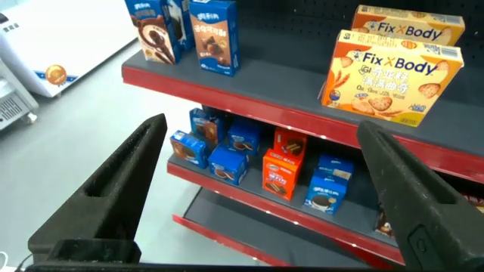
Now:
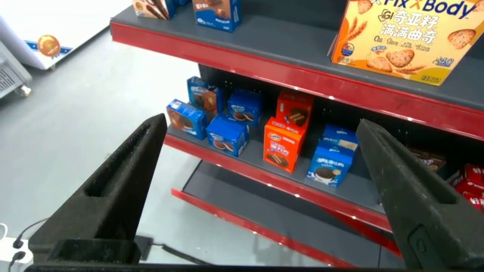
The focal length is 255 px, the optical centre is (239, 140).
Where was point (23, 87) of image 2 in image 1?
[30, 114]
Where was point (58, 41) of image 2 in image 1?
[65, 71]
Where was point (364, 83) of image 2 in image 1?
[350, 124]
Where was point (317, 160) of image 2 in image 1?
[313, 189]
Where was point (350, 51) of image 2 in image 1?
[337, 97]
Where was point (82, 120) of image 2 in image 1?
[86, 146]
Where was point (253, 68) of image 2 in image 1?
[251, 109]
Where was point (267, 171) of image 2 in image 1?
[266, 198]
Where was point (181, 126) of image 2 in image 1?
[183, 156]
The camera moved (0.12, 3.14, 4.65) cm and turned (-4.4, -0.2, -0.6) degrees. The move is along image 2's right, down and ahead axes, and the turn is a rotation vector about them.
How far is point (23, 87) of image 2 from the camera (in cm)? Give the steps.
In image 1: (30, 114)
Lens distortion: small
Corrected for the turn = (30, 114) rotated by (4.4, 0.2, 0.6) degrees = (30, 92)
Shift in x = 30 - 23 = 7 px, too small to triangulate
Estimated depth ≈ 188.3 cm
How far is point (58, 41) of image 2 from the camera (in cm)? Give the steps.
In image 1: (65, 71)
Lens distortion: small
Corrected for the turn = (65, 71) rotated by (4.4, 0.2, 0.6) degrees = (63, 48)
Shift in y = 48 - 41 = 7 px, too small to triangulate
Estimated depth ≈ 203.1 cm
